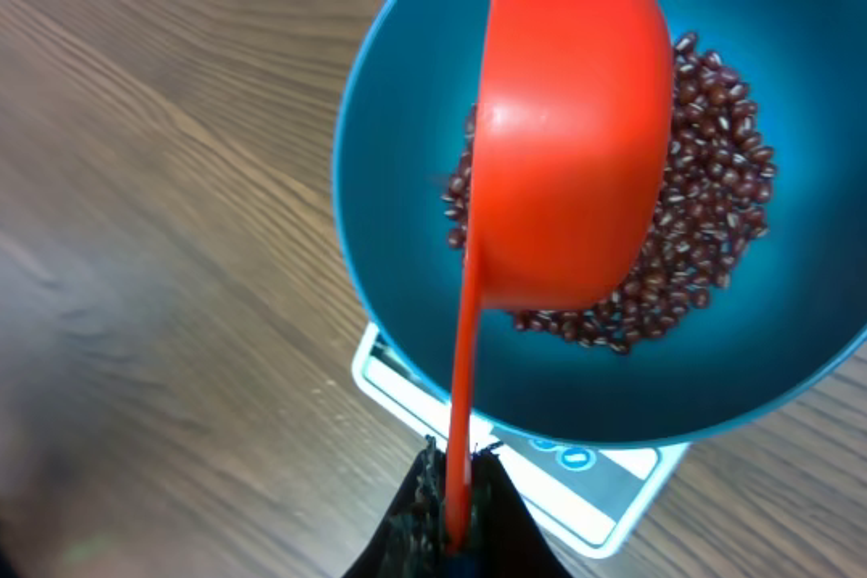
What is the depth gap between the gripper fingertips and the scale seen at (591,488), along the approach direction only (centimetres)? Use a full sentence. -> Moving straight along its axis, the tool tip reaches the level of the scale seen at (591,488) after 9.5 cm.
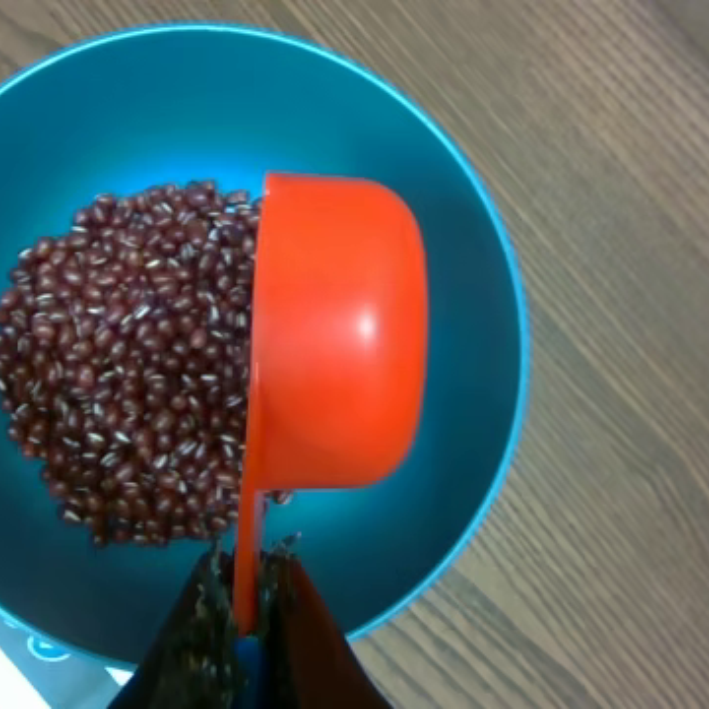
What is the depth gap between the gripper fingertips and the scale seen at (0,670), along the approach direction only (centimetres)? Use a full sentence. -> Moving straight along its axis, the tool tip reaches the level of the scale seen at (0,670) after 8.1 cm.
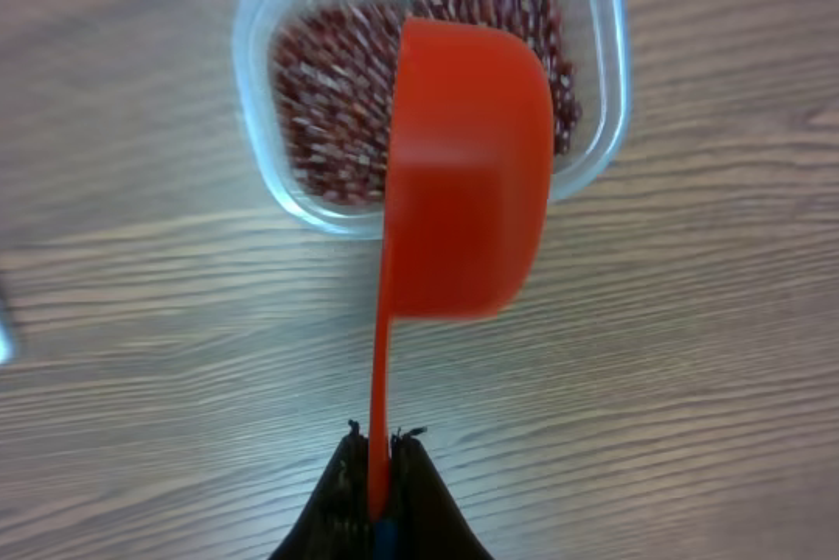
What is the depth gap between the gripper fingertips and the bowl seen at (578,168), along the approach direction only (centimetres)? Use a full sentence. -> Moving straight along its axis, the tool tip reaches the level of the bowl seen at (578,168) after 14.6 cm.
